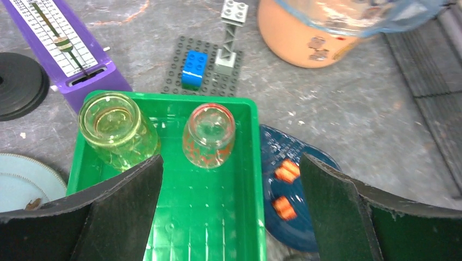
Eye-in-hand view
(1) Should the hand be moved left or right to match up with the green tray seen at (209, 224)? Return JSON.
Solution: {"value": "left"}
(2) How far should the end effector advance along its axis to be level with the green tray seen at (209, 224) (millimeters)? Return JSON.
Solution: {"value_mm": 38}
